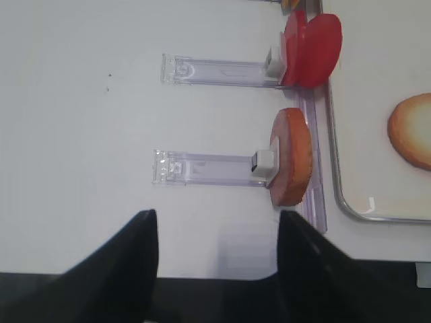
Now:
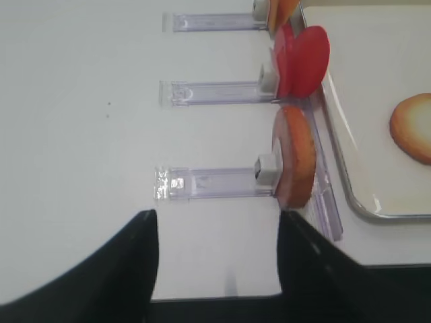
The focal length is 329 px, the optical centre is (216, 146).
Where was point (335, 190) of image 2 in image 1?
[325, 186]
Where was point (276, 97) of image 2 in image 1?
[280, 84]
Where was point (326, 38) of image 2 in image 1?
[340, 29]
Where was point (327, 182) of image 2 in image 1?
[319, 179]
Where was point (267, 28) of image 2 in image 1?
[280, 1]
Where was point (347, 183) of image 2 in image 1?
[338, 180]
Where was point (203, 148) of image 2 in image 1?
[203, 132]
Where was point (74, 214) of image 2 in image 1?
[73, 191]
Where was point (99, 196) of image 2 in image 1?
[98, 174]
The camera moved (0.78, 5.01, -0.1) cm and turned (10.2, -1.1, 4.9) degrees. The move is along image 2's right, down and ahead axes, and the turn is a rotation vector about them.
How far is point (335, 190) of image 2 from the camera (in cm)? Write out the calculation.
Match in image 1: (325, 186)
Lens distortion: small
Without the rotation = (325, 186) rotated by (-10.2, 1.1, -4.9) degrees = (342, 237)
Parallax in y = 237 − 190 = 47 px
Pixels from centre = 237 − 146 = 91 px
Depth = (focal length × move down − pixels from centre × move ahead) / parallax = (329 × 5.01 − 91 × (-0.1)) / 47 = (1648.29 − (-9.1)) / 47 = 1657.39 / 47 = 35.3 cm
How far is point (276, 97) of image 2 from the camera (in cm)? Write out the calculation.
Match in image 1: (280, 84)
Lens distortion: small
Without the rotation = (280, 84) rotated by (-10.2, 1.1, -4.9) degrees = (282, 138)
Parallax in y = 138 − 97 = 41 px
Pixels from centre = 138 − 146 = -8 px
Depth = (focal length × move down − pixels from centre × move ahead) / parallax = (329 × 5.01 − (-8) × (-0.1)) / 41 = (1648.29 − 0.8) / 41 = 1647.49 / 41 = 40.2 cm
